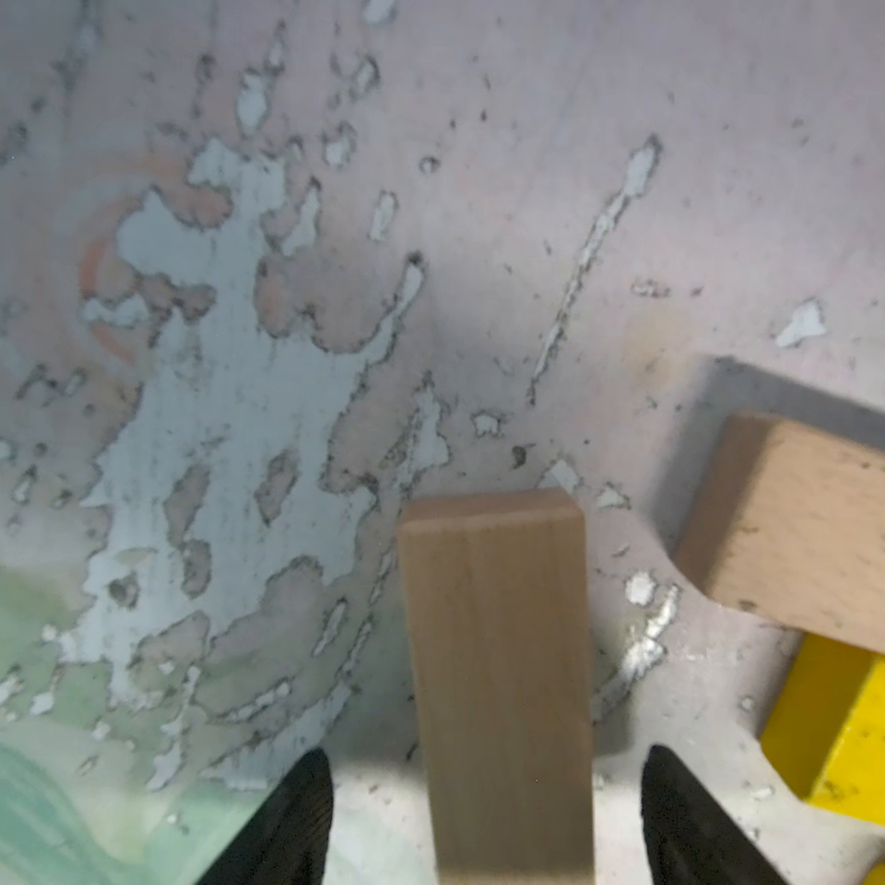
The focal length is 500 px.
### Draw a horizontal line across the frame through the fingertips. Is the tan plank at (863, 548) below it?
No.

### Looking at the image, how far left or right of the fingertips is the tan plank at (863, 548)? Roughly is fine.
That's 6 cm to the right.

